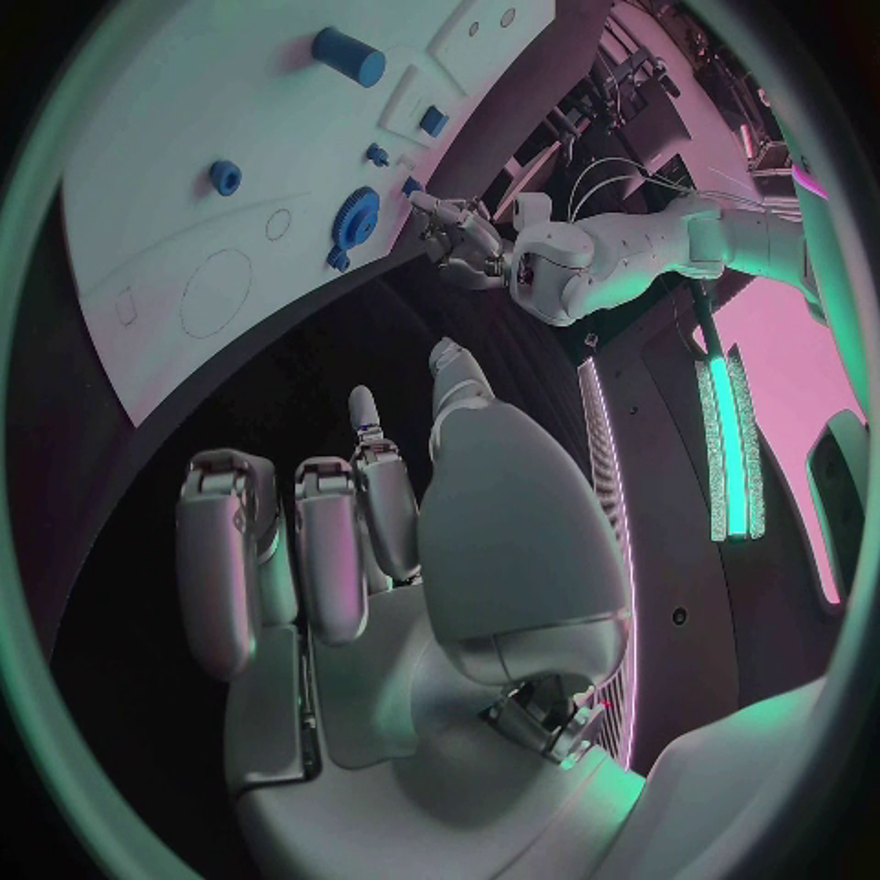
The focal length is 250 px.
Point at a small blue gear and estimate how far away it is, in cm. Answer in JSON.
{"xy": [356, 220], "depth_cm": 20.2}
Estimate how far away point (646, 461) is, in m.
1.403
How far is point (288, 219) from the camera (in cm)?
14.3
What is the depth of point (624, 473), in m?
1.534
